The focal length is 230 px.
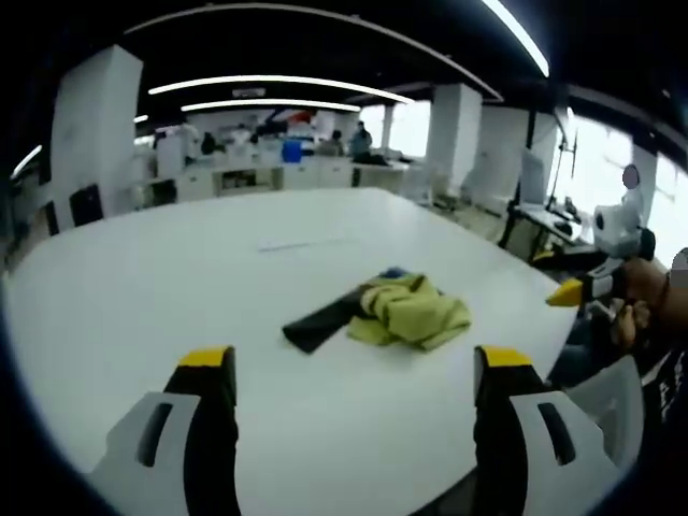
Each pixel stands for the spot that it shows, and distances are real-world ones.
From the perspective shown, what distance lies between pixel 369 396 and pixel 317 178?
7.881ft

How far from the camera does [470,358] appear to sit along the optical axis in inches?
11.17

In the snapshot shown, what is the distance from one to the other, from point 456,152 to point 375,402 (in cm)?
441.5

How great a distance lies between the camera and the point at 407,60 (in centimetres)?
295.4

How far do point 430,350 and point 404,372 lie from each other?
0.191 feet

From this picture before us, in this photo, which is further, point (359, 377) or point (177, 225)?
point (177, 225)

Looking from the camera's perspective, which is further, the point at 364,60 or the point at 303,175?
the point at 364,60

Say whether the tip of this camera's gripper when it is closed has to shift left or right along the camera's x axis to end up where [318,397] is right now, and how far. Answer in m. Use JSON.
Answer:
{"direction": "left", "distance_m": 0.037}

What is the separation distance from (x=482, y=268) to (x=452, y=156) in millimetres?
3970

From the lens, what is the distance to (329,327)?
0.327 meters

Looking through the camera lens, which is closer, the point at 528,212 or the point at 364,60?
the point at 528,212

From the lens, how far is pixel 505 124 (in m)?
3.364

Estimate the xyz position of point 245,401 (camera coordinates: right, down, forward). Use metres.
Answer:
(-0.123, 0.171, 0.200)

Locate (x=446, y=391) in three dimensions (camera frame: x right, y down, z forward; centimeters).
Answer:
(12.0, 17.8, 23.4)

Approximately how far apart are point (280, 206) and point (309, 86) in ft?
19.200

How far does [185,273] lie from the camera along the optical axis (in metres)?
0.394

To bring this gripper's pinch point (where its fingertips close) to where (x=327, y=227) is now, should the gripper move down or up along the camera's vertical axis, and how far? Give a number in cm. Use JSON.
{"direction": "up", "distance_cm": 12.7}

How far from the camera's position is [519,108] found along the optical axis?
9.710 feet

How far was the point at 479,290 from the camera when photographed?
0.449 meters

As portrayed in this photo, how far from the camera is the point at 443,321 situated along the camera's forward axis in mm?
323

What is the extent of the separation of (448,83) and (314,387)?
5.056 metres

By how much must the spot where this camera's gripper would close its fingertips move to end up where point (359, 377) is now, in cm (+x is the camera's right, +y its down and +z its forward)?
(1.1, 10.6, 13.0)

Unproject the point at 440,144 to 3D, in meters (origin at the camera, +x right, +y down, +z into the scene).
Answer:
(1.726, -2.128, 3.919)

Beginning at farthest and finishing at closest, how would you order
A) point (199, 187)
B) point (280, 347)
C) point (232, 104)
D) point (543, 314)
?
point (232, 104) > point (199, 187) > point (543, 314) > point (280, 347)

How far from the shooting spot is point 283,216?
74.6 cm

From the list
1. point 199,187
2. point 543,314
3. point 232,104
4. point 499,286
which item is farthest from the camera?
point 232,104

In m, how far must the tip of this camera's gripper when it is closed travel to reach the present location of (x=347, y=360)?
0.180
